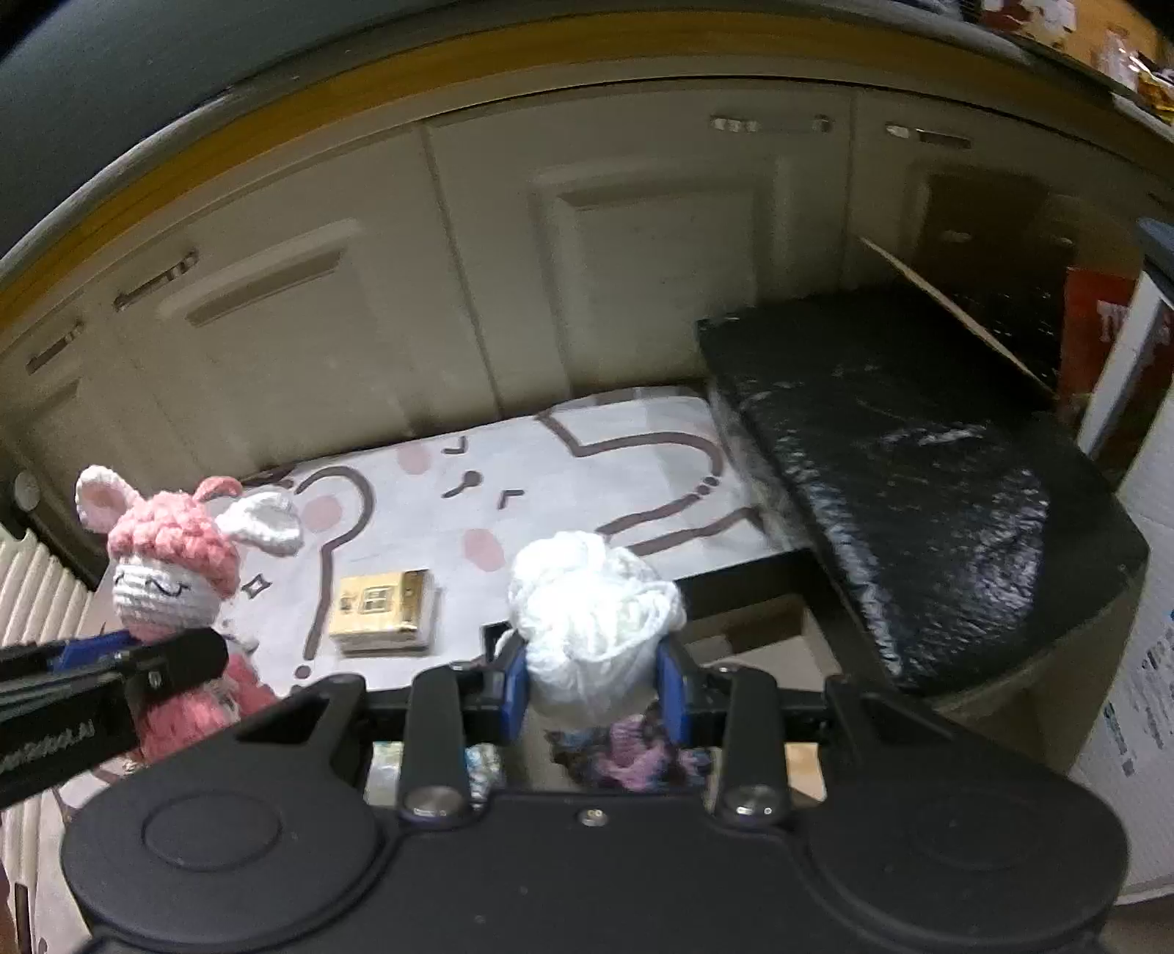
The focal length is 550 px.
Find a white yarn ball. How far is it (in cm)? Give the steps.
Location: (593, 610)
Edges: (527, 642), (682, 603)
Size in the image = sqrt((682 - 527)^2 + (642 - 603)^2) = 160 px
Real size ≈ 3.9 cm
Depth = focal length * real size / size in the image = 550 * 3.9 / 160 = 13.4 cm
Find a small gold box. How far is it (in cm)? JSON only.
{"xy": [381, 614], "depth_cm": 35.4}
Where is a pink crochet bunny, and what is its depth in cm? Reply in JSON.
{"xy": [177, 561], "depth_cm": 14.5}
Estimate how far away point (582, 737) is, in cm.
24.8
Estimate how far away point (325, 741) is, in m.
0.065
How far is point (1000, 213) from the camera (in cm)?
40.0
